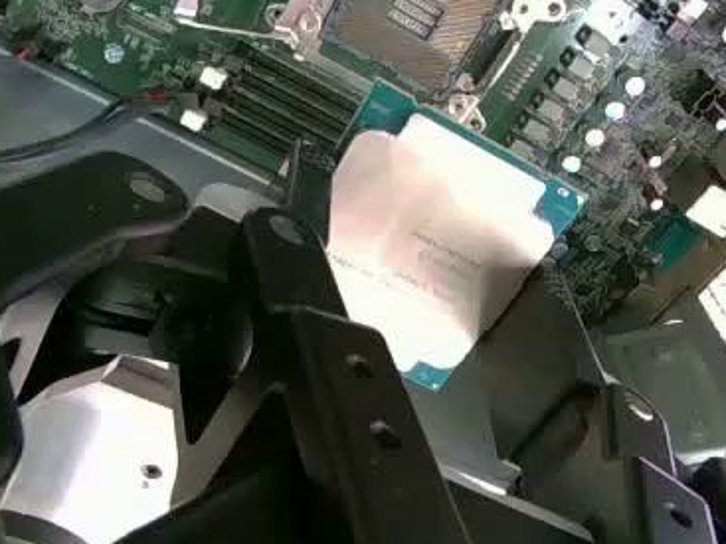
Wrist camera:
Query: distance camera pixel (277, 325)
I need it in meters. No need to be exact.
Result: Maybe 0.09 m.
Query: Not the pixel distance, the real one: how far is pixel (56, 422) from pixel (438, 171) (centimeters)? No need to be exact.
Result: That's roughly 33 cm.
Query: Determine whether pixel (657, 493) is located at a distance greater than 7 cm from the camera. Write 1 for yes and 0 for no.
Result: 1
